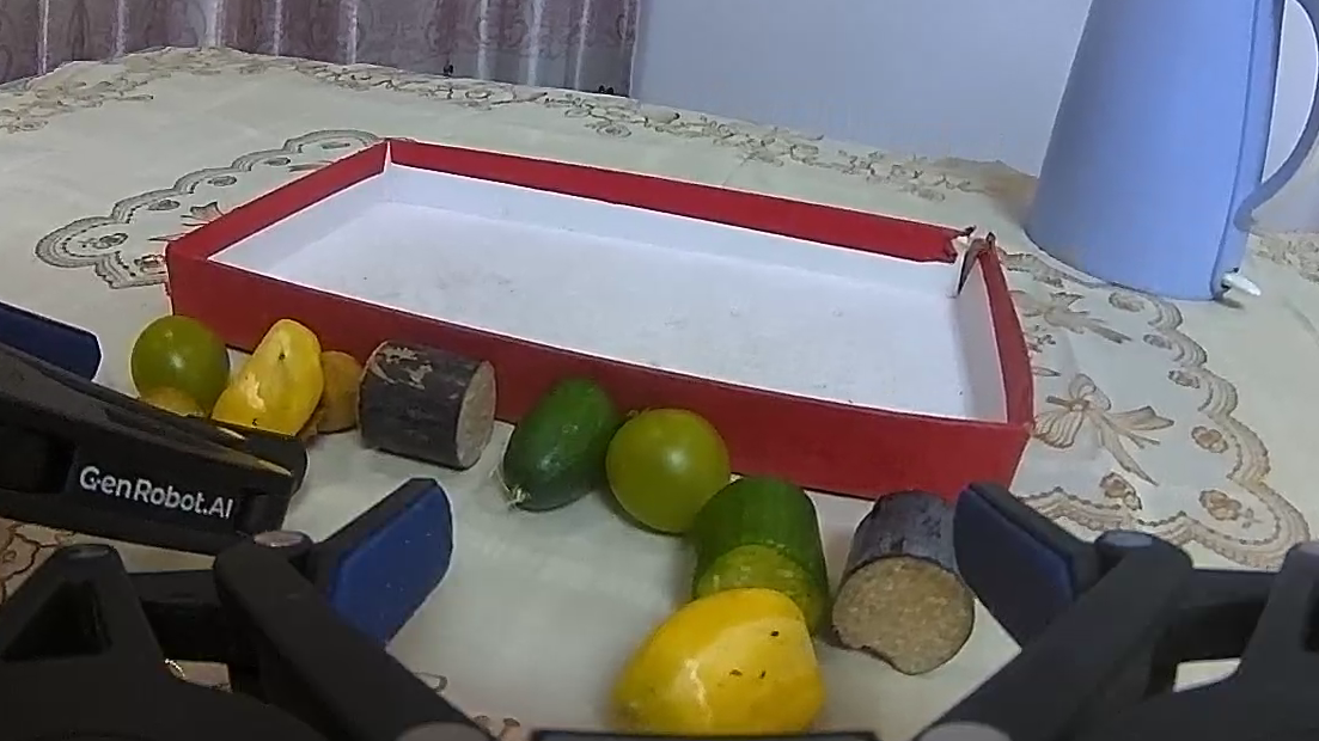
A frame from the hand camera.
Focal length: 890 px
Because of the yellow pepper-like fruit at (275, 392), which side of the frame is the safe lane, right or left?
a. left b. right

b

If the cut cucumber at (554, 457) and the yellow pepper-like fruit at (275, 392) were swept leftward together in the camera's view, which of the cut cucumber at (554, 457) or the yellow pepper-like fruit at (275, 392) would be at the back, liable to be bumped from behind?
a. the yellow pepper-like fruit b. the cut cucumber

b

